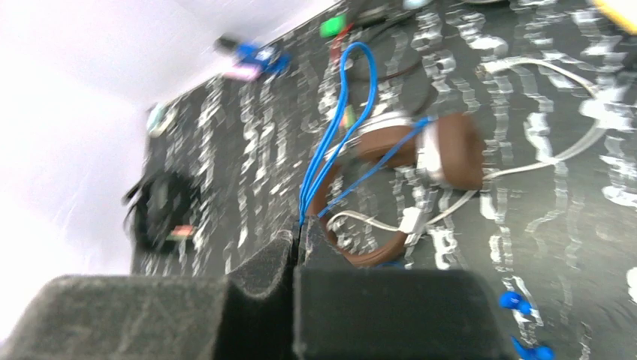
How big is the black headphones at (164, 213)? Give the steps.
Actual span: about 15.2 cm
Edges: (153, 173), (174, 247)
Span in the image = sqrt((174 - 153)^2 + (247 - 173)^2) = 77 px
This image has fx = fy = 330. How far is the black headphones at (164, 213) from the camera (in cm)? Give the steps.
Depth = focal length * actual span / span in the image = 330 * 15.2 / 77 = 65.1 cm
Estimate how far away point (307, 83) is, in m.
0.525
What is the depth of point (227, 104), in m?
0.650
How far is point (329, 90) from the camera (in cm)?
49.5
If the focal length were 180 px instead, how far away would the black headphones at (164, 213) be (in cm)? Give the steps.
Depth = focal length * actual span / span in the image = 180 * 15.2 / 77 = 35.5 cm
